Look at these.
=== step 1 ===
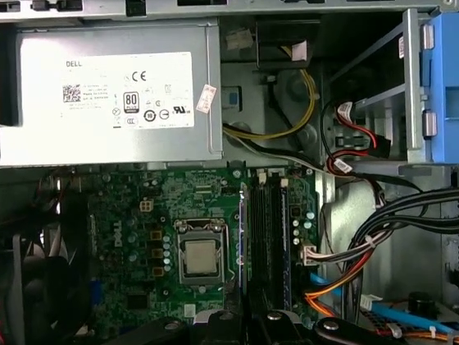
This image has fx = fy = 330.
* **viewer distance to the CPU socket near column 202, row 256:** 12.7 in
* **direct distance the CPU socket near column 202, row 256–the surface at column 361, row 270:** 5.8 in
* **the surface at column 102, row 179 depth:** 12.8 in
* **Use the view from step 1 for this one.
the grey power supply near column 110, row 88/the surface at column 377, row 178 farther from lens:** the surface at column 377, row 178
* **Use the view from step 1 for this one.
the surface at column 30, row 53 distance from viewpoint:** 7.1 in
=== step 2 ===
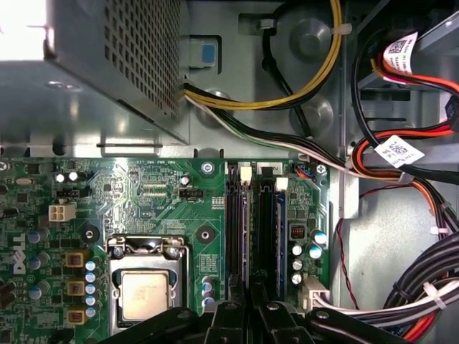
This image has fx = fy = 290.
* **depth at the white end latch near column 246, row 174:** 6.6 in
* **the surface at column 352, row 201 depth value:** 7.4 in
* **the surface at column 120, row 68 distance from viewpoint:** 2.7 in
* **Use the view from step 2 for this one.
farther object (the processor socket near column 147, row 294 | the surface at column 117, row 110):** the processor socket near column 147, row 294
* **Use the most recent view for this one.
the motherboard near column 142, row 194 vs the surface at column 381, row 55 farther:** the motherboard near column 142, row 194
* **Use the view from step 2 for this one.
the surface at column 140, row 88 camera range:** 3.4 in
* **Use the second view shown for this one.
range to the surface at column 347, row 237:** 7.8 in
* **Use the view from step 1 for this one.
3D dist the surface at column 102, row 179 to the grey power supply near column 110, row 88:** 6.5 in
